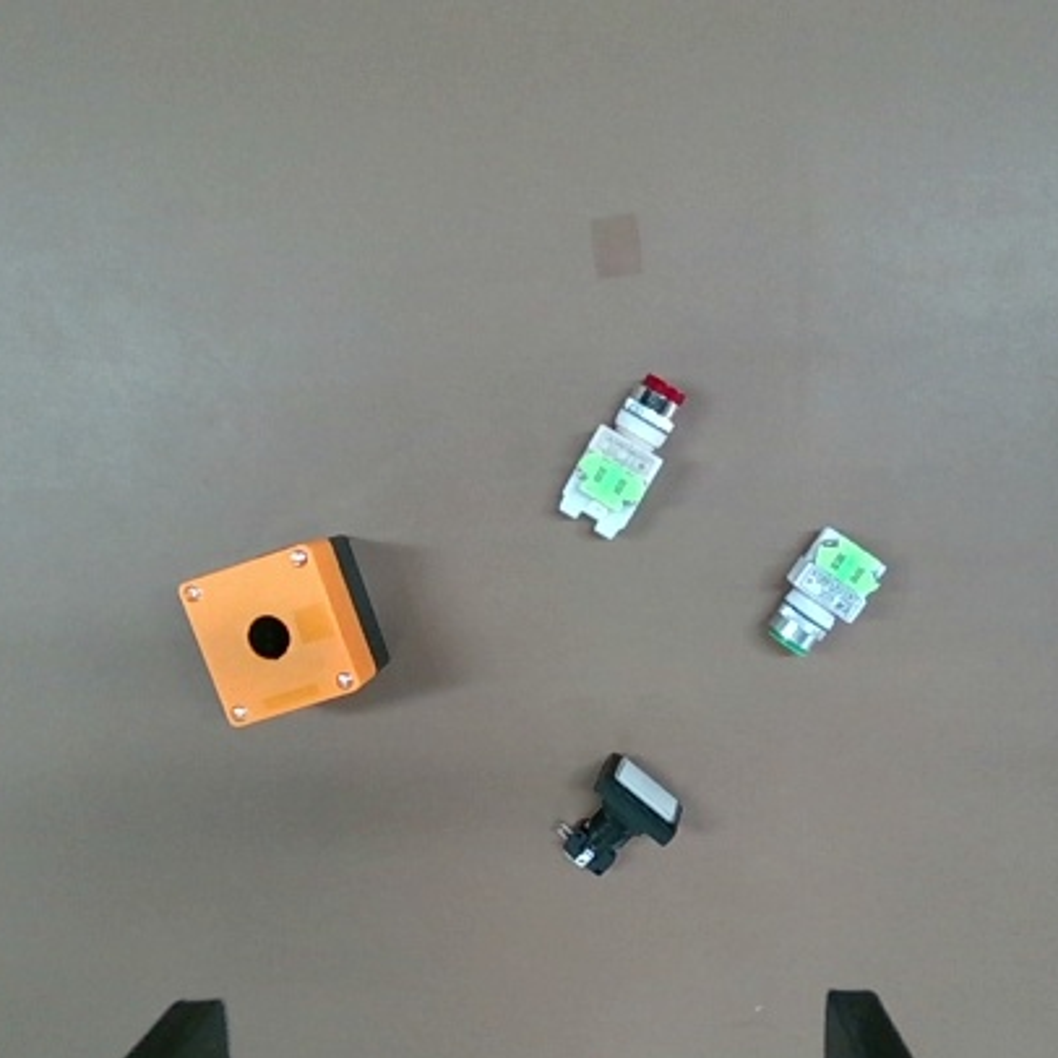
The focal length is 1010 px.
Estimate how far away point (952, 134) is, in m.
0.498
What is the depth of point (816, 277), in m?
0.513
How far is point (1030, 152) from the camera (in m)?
0.498
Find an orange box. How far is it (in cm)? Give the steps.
Location: (285, 624)
Endpoints: (204, 659), (369, 602)
Span in pixels = √((369 - 204)² + (659 - 602)²) = 175 px
Actual span ≈ 8.7 cm
Distance from the camera = focal length × actual span / span in pixels = 1010 × 8.7 / 175 = 50.2 cm
